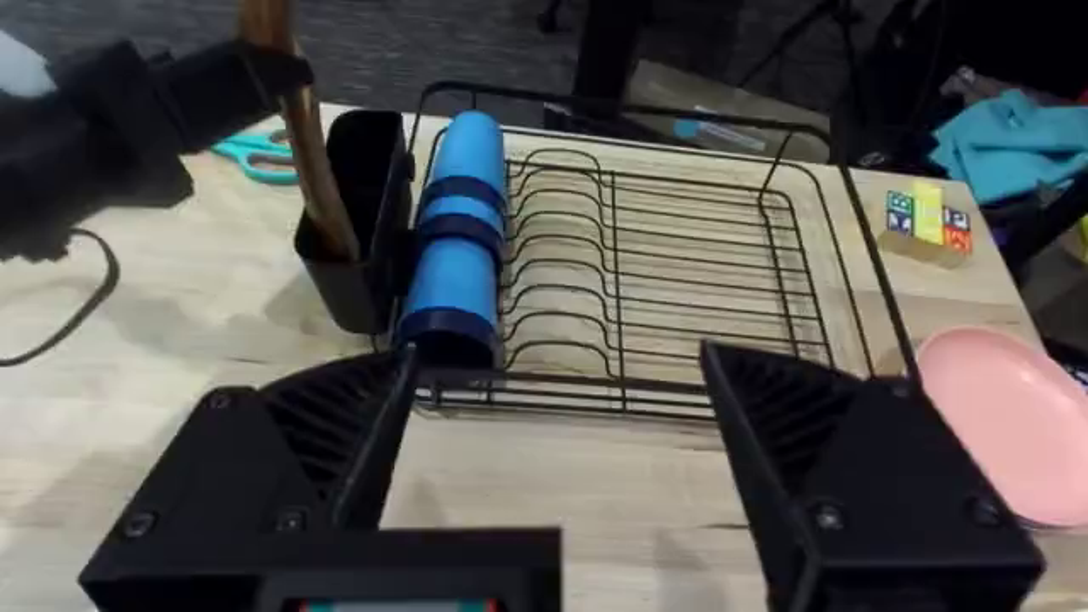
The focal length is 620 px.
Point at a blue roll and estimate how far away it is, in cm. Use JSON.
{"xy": [451, 315], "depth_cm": 43.8}
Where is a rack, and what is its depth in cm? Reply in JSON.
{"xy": [667, 255], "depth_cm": 61.9}
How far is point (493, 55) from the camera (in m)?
2.28
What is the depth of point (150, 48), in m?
1.99
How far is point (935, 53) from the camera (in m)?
2.16
